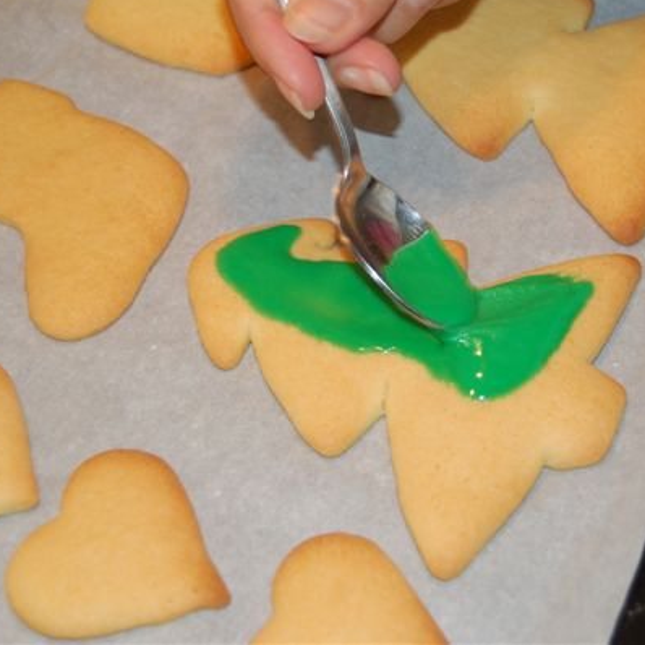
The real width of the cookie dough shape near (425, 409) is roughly 0.074 metres.
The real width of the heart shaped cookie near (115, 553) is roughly 0.048 metres.
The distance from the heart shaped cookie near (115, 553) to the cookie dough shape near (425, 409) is 0.081 metres.
